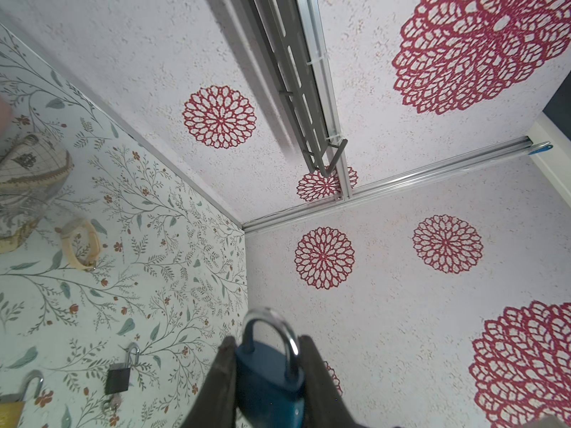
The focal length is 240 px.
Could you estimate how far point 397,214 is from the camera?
2.670 ft

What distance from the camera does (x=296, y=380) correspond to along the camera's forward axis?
7.0 cm

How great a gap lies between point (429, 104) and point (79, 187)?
74.5cm

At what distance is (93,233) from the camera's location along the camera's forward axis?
0.35 meters

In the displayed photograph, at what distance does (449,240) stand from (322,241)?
0.37 m

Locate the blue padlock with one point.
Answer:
(267, 382)

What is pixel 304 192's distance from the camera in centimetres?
86.1

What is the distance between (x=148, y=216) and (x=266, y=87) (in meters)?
0.36

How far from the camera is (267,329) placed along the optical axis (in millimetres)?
645

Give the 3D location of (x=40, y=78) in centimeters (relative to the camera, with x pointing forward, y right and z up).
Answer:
(34.5, -38.1, 19.8)

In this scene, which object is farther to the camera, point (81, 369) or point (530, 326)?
point (530, 326)

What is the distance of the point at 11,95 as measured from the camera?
0.998 feet

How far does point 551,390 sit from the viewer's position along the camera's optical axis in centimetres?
55.5

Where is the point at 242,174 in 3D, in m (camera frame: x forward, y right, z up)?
(0.739, -0.139, 0.114)

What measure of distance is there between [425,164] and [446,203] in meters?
0.13

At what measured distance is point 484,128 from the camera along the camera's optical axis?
2.278 ft

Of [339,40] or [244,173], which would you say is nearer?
[339,40]
